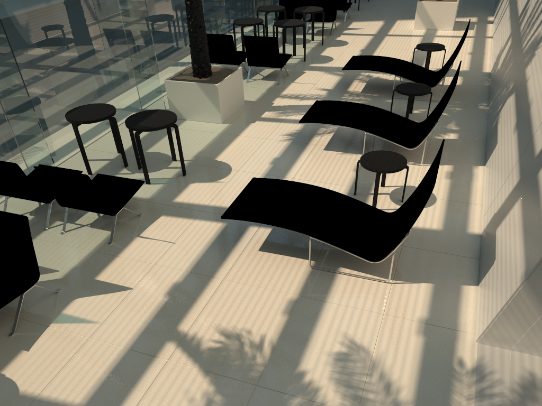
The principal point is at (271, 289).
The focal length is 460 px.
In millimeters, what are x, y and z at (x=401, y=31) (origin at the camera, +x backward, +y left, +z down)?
(-12232, -3458, -6829)

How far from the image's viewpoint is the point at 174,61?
9160 millimetres

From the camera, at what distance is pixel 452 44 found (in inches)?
438

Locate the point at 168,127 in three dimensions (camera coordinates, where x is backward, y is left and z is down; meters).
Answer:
(-6.53, 1.45, -2.28)

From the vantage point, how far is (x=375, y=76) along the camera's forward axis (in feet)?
31.1

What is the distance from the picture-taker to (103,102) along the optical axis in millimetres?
7529

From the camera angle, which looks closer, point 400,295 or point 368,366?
point 368,366

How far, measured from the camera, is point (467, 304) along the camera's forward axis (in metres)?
4.34

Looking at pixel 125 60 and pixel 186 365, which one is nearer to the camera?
pixel 186 365

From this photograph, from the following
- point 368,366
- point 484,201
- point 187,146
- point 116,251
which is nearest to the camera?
point 368,366

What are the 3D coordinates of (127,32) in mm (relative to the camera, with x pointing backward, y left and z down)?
(-7651, 2374, -4254)

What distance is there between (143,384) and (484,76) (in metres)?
9.14

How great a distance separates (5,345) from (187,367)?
1723mm

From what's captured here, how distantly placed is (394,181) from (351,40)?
7.37 meters

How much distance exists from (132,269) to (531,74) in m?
5.41

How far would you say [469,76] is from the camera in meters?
9.26

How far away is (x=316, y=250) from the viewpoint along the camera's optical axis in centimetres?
507

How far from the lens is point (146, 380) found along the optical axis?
150 inches

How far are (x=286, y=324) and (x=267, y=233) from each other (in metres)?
1.50

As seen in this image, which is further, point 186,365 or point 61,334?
point 61,334

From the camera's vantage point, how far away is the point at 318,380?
3.74 meters

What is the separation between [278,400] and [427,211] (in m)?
3.25

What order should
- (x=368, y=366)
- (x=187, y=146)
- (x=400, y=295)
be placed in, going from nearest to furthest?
(x=368, y=366) < (x=400, y=295) < (x=187, y=146)
